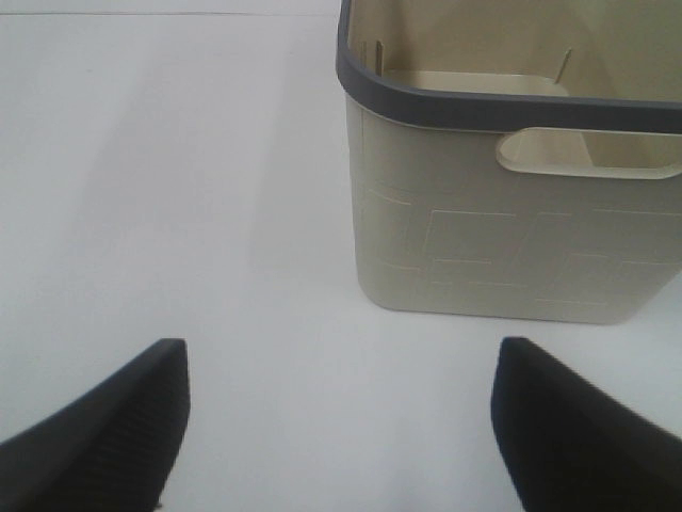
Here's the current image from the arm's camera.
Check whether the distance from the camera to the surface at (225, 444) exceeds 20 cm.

yes

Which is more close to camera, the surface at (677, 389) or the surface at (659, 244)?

the surface at (659, 244)

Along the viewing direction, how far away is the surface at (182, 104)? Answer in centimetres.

56.5 cm

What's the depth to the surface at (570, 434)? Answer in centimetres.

8.6 cm

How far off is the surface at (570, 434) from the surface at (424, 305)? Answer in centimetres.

31.0 cm

